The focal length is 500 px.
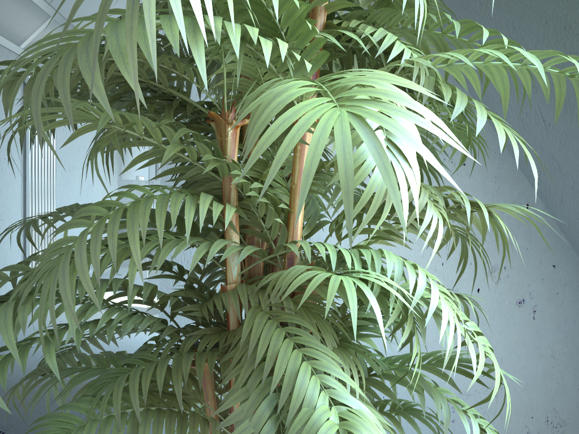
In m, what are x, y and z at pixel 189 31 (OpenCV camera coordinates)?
(-0.10, -0.18, 0.47)

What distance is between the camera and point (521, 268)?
1.93m

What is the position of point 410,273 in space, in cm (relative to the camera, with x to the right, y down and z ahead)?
(15, 7, 63)

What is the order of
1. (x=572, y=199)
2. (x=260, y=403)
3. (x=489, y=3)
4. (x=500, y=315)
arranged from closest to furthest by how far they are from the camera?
(x=260, y=403) < (x=489, y=3) < (x=572, y=199) < (x=500, y=315)

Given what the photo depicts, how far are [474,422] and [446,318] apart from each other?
27 cm

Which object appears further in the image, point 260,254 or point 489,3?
point 489,3

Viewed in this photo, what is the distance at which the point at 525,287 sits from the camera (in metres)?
1.93

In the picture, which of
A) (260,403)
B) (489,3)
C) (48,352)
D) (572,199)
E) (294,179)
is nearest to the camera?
(260,403)

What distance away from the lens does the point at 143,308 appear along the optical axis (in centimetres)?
187

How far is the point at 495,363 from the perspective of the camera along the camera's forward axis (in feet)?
2.24

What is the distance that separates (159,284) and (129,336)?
0.83 meters

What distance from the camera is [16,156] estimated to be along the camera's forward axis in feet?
5.97

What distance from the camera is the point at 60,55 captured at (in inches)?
16.2

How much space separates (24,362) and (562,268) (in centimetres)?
192

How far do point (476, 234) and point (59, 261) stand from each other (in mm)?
1645

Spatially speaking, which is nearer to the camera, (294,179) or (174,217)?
(174,217)

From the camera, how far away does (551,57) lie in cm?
137

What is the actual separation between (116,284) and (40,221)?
133 centimetres

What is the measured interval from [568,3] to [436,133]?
1.14 meters

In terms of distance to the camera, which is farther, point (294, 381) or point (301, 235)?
point (301, 235)

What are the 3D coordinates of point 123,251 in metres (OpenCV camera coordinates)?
(-0.23, 0.05, 0.69)

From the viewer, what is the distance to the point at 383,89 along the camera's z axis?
37cm

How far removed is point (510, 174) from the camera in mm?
1911
